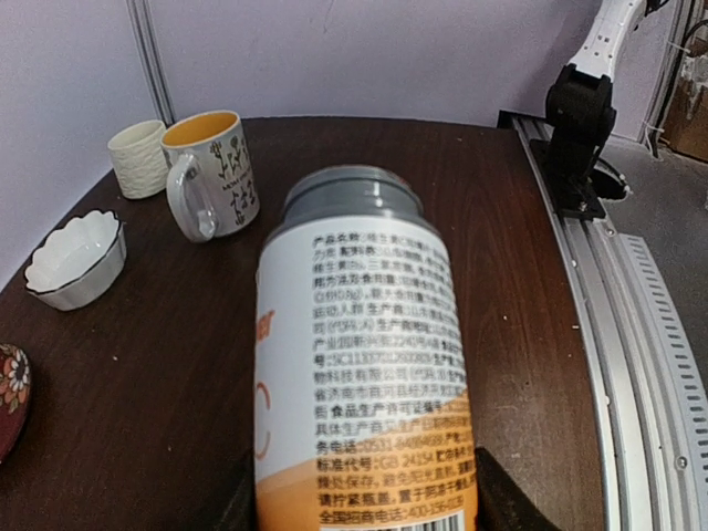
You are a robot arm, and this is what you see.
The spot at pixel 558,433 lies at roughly 23 centimetres from the camera.
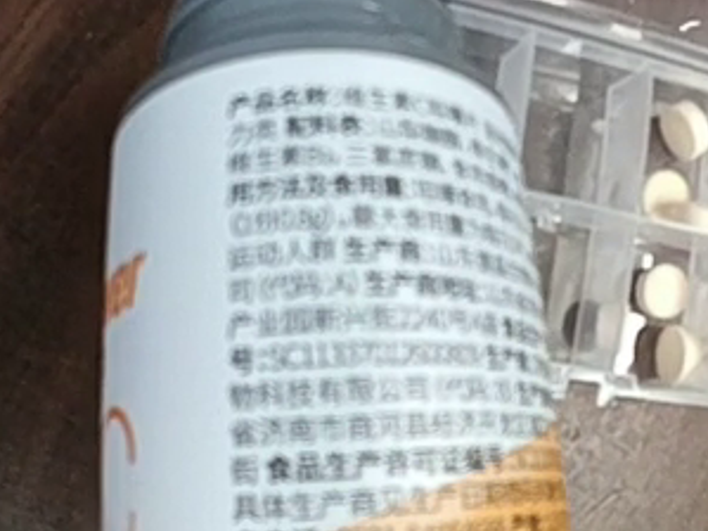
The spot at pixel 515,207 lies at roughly 9 centimetres from the camera.
